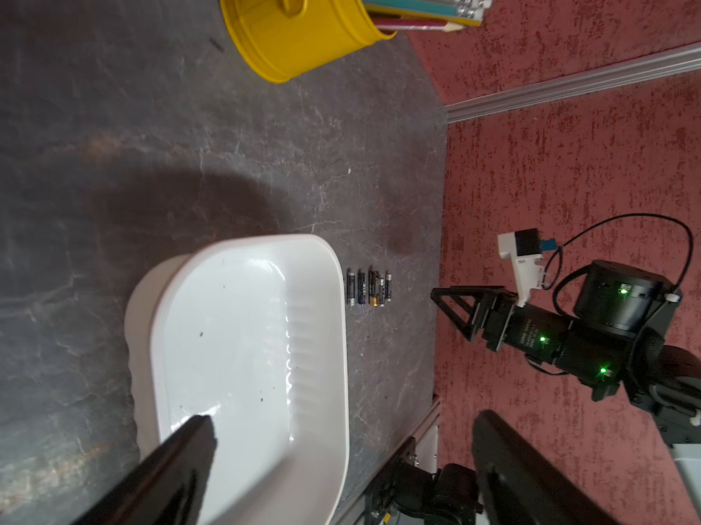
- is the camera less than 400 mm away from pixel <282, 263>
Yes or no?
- yes
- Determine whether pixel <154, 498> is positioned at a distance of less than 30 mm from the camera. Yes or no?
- no
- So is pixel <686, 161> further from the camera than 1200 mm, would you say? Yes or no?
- no
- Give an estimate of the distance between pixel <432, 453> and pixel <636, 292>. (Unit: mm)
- 640 mm
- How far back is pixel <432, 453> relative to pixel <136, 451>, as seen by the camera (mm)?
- 579 mm
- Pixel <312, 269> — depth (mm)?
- 276 mm
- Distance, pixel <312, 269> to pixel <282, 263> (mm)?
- 31 mm
